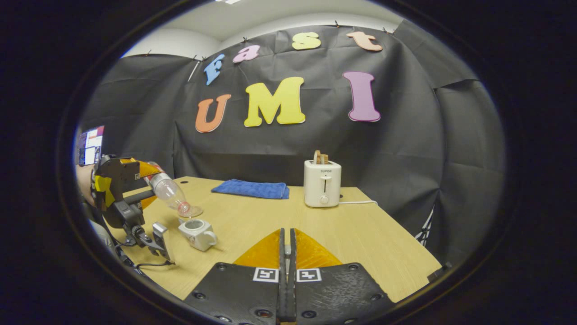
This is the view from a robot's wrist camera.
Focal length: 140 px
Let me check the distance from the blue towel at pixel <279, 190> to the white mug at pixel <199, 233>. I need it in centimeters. ~45.1 centimetres
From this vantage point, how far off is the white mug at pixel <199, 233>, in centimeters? ~19.6 centimetres
